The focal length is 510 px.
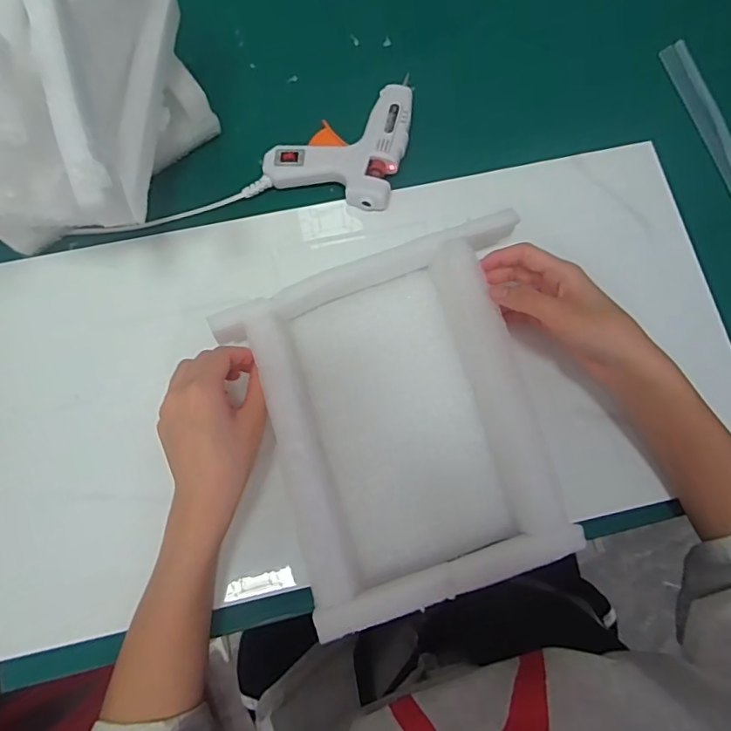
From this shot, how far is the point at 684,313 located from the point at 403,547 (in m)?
0.305

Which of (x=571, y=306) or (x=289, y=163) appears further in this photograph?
(x=289, y=163)

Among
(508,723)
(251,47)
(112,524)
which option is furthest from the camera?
(251,47)

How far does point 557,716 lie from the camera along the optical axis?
0.910ft

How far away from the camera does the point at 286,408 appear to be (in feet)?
1.105

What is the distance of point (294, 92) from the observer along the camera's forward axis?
0.476 m

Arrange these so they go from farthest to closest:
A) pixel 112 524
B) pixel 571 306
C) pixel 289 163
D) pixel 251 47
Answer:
pixel 251 47
pixel 289 163
pixel 112 524
pixel 571 306

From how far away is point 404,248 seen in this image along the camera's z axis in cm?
38.3

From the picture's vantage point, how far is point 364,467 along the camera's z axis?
0.361 metres

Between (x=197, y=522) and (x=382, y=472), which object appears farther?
(x=382, y=472)

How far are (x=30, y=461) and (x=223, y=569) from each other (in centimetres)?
16.5

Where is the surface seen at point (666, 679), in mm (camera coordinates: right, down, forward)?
(170, 178, 286)

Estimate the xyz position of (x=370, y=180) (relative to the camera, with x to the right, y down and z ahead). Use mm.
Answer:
(4, -154, 420)

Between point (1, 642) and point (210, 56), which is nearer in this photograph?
point (1, 642)

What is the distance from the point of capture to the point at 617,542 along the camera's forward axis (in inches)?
43.08

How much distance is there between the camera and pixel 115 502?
1.280 ft

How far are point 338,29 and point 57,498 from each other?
0.487m

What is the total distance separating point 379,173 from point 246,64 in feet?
0.584

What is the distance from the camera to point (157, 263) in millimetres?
414

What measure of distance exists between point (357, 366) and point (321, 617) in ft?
0.558

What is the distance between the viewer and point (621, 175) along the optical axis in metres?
0.434

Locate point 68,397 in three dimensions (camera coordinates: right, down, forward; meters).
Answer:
(-0.229, 0.025, 0.390)

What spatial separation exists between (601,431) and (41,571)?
0.437 metres
